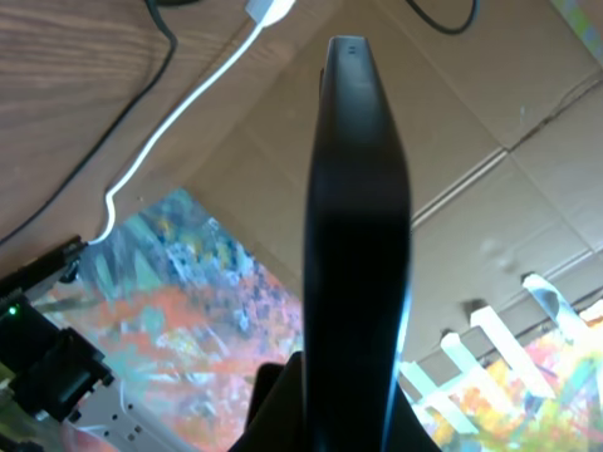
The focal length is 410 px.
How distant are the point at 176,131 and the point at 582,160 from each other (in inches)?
30.81

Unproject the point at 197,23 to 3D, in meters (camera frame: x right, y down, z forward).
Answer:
(-0.093, -0.182, 0.369)

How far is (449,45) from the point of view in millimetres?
780

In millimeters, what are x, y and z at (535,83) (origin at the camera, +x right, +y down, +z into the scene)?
(458, -279, 771)

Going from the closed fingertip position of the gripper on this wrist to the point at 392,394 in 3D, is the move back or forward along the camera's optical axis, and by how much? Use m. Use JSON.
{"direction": "back", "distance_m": 0.039}

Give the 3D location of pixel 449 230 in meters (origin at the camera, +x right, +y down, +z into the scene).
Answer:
(0.339, 0.010, 0.921)

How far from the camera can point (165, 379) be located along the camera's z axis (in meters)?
1.296

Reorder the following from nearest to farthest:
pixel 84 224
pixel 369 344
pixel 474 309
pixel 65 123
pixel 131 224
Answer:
1. pixel 369 344
2. pixel 65 123
3. pixel 84 224
4. pixel 474 309
5. pixel 131 224

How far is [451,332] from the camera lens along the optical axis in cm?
102.6

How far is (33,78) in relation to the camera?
0.838 feet

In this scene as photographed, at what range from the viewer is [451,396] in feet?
3.629

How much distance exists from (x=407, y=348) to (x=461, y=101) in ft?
2.091

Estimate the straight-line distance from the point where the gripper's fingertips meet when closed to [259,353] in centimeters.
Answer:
113.9

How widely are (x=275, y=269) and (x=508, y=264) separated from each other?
561mm

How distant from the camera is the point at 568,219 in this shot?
85.4 centimetres

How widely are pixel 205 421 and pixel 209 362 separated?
25.9cm

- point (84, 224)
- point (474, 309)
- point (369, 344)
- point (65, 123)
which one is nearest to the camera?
point (369, 344)

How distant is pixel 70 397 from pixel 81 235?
254mm

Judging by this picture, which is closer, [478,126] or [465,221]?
[478,126]

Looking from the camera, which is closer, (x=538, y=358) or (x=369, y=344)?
(x=369, y=344)

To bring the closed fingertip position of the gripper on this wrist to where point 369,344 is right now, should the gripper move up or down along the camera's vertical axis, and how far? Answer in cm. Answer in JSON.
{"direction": "up", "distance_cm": 1.9}

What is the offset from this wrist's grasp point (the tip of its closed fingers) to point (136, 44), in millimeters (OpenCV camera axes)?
(-130, -173, 222)

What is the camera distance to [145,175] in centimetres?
64.4

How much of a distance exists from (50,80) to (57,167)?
0.421ft

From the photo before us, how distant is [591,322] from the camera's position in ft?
3.061

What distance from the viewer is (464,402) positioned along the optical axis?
3.623ft

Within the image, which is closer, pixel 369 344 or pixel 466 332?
pixel 369 344
